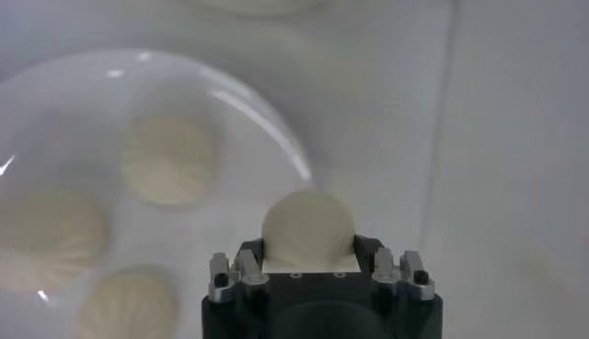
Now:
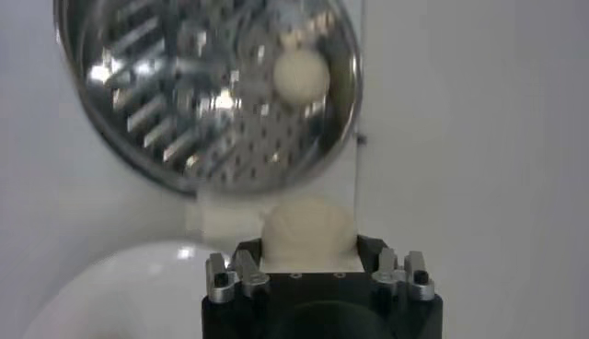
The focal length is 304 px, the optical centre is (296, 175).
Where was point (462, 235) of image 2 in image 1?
out of view
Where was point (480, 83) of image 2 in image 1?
out of view
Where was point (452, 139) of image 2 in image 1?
out of view
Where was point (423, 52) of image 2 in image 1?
out of view
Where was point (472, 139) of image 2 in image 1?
out of view
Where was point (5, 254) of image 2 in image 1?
out of view
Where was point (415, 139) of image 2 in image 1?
out of view
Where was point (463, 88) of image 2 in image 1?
out of view
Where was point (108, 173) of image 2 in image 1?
out of view
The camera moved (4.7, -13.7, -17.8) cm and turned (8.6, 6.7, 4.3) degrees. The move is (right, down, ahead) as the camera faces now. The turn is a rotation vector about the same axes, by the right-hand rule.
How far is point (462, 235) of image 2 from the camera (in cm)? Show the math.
In image 1: out of view, so can't triangulate
Depth ≈ 67.2 cm
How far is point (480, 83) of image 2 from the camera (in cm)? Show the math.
In image 1: out of view, so can't triangulate
Depth ≈ 72.2 cm
